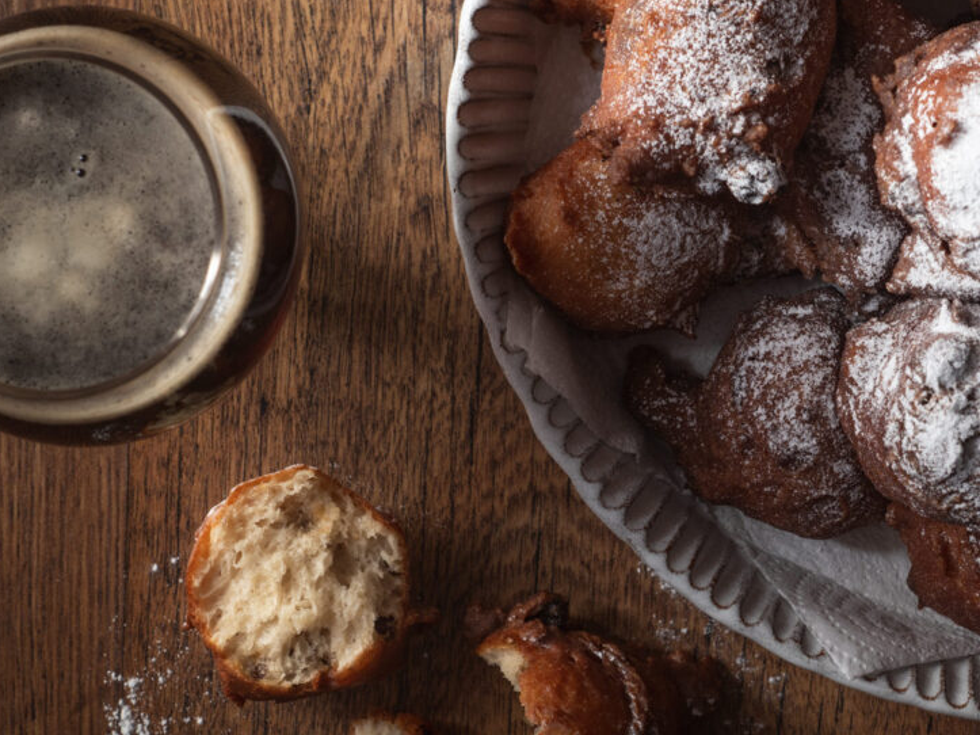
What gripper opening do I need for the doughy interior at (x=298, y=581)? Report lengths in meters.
0.052 m.
